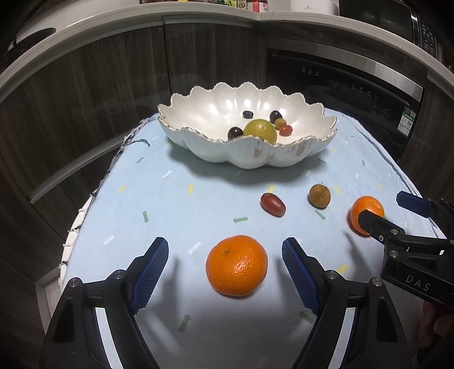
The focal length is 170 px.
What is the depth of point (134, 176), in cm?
22.2
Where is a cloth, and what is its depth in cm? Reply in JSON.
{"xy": [176, 199], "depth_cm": 19.4}
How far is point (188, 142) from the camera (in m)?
0.181
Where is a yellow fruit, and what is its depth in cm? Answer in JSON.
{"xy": [259, 130], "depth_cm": 21.6}
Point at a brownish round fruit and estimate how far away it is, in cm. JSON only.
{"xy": [320, 196], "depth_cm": 17.2}
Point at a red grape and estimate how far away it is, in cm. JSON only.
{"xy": [273, 204], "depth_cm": 17.3}
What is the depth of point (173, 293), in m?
0.122
